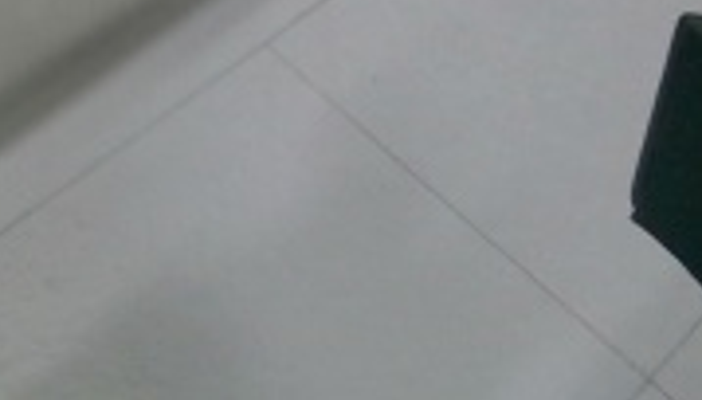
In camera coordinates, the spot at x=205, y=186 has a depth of 16 cm.
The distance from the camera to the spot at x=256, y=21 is 18 cm.
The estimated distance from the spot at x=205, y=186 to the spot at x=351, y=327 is 4 cm.
